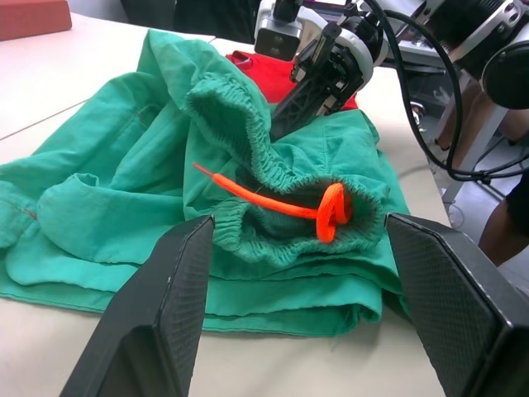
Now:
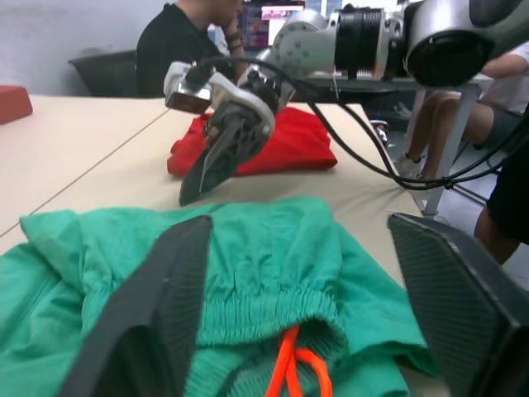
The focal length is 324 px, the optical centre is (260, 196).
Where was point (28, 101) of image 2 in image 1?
[69, 16]
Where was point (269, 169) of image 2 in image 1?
hidden
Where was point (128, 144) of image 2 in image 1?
hidden
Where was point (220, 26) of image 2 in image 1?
out of view
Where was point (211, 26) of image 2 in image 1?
out of view
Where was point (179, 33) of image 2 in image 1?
out of view
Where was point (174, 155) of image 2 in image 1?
hidden
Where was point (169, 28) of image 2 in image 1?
out of view
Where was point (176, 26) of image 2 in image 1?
out of view
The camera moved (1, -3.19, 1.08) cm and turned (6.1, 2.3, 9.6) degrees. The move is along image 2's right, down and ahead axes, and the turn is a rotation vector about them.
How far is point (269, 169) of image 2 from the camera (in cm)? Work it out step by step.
In image 1: hidden, so can't triangulate
Estimated depth ~ 40.9 cm
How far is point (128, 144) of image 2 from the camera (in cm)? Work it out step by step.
In image 1: hidden, so can't triangulate
Estimated depth ~ 51.0 cm
